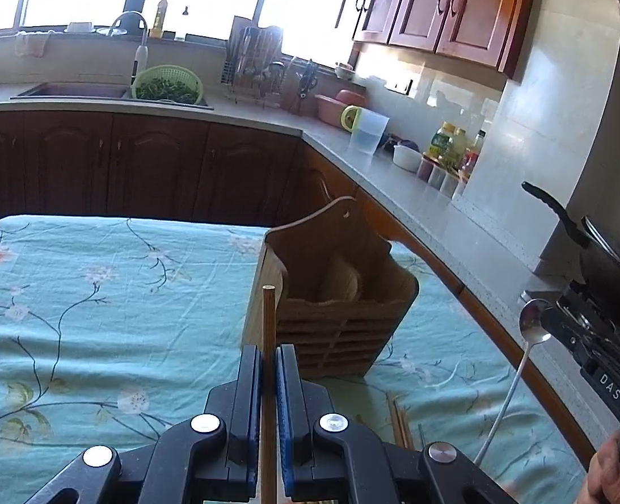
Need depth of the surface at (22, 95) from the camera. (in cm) 95.2 centimetres
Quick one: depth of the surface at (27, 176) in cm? 99.2 centimetres
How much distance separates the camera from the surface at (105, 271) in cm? 42.1 centimetres
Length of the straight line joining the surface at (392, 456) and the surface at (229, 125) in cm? 131.9 centimetres
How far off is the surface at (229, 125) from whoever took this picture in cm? 124.2 centimetres
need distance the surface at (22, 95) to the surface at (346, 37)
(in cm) 161.1 centimetres
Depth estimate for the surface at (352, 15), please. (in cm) 161.5 centimetres
